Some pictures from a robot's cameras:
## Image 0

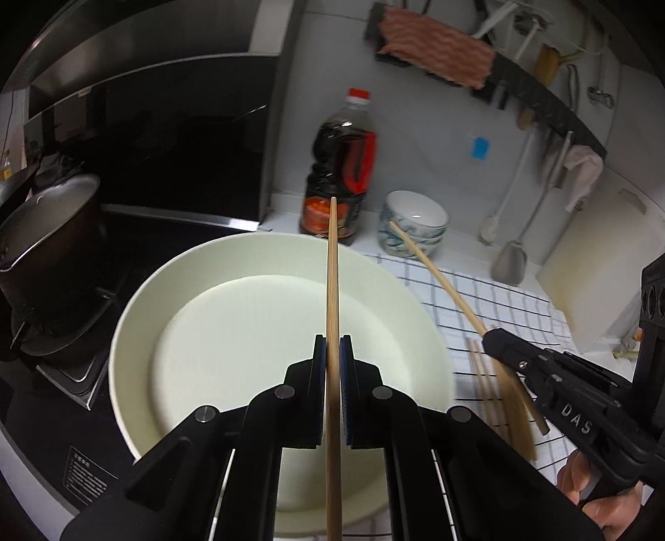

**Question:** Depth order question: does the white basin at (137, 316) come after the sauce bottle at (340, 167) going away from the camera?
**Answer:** no

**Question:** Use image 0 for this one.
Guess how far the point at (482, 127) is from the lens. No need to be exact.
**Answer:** 36 cm

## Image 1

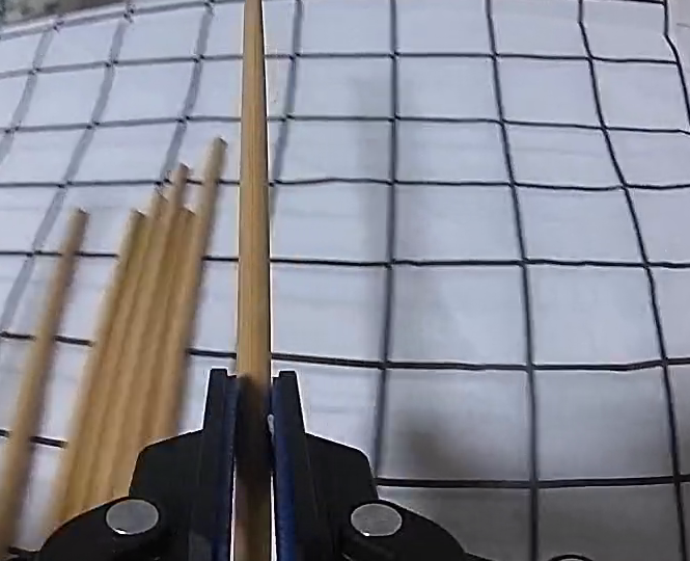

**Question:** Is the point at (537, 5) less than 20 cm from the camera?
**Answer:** no

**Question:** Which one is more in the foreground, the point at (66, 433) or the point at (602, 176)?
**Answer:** the point at (66, 433)

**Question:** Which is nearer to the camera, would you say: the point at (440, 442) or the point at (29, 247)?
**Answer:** the point at (440, 442)

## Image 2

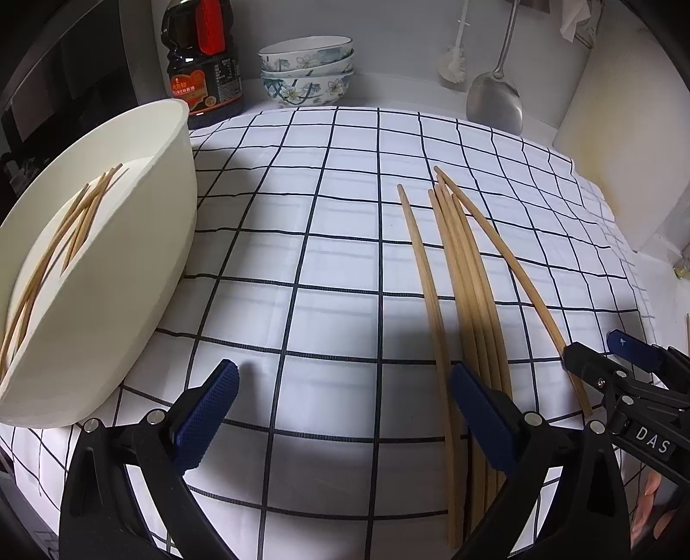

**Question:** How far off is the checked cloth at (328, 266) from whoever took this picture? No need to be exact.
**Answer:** 15 cm

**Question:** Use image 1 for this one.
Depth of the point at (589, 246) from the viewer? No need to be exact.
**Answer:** 22 cm

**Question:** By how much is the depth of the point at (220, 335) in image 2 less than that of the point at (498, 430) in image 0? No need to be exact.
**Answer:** 10 cm

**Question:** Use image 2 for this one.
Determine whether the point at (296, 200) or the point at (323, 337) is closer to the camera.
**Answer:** the point at (323, 337)

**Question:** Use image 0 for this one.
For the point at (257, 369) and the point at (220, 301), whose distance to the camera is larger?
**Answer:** the point at (220, 301)

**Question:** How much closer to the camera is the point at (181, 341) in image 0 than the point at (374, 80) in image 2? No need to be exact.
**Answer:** 9 cm

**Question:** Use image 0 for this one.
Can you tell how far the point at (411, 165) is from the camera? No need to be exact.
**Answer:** 43 cm

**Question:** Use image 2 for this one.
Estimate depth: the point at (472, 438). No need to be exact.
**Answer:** 10 cm

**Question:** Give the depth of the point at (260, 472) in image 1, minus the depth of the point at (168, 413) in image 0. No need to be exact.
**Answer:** -6 cm

